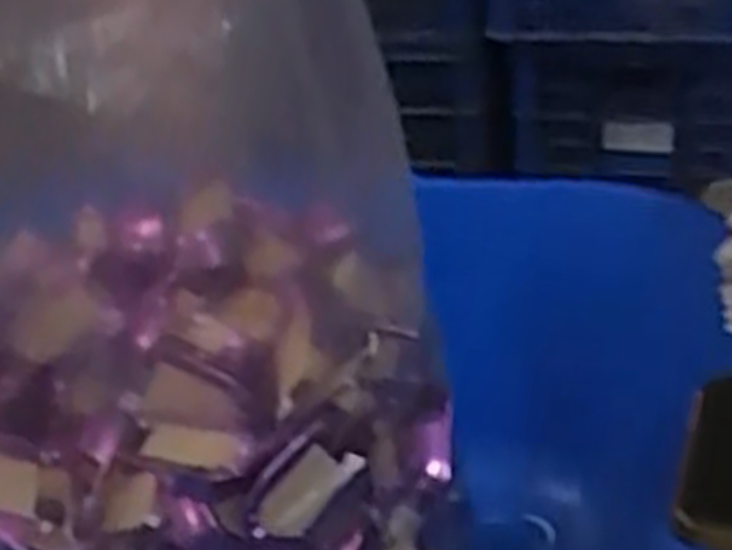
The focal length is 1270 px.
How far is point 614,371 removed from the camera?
2.771ft

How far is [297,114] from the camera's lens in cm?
51.1

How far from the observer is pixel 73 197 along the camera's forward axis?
2.200 ft

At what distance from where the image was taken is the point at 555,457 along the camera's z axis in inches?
30.66

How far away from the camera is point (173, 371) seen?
1.732 ft

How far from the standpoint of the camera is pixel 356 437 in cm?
53.5

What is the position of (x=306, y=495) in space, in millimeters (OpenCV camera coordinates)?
(-25, 90, 515)

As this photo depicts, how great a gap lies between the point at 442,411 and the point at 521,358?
30.4 centimetres

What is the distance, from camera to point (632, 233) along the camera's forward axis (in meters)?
0.749

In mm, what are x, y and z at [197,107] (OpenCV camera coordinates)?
(-80, -79, 603)

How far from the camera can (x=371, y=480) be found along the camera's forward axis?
550 mm

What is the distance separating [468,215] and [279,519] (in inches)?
13.64

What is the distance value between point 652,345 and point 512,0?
3.921 feet

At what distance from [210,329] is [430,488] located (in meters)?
0.131

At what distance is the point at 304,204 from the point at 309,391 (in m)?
0.123

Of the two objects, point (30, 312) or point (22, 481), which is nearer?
point (22, 481)

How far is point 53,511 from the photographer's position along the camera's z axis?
0.550m

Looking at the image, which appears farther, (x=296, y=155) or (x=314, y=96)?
(x=296, y=155)

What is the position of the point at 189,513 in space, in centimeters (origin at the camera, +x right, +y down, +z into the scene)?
(-7.1, 9.6, 50.7)

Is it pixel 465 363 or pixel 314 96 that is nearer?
pixel 314 96

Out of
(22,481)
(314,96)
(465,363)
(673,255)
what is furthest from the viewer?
(465,363)

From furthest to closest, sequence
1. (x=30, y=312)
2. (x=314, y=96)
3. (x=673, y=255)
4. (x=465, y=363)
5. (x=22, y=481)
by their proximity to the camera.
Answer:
(x=465, y=363) → (x=673, y=255) → (x=30, y=312) → (x=22, y=481) → (x=314, y=96)

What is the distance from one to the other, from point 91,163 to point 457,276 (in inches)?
12.10
